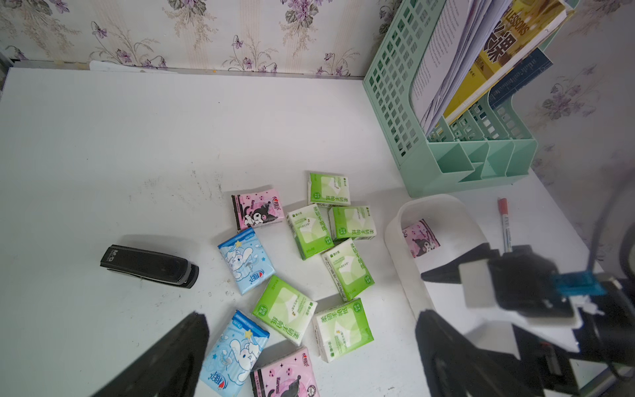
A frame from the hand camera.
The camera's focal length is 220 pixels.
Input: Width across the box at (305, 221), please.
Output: approximately 2.2 in
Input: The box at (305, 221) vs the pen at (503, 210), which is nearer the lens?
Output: the box
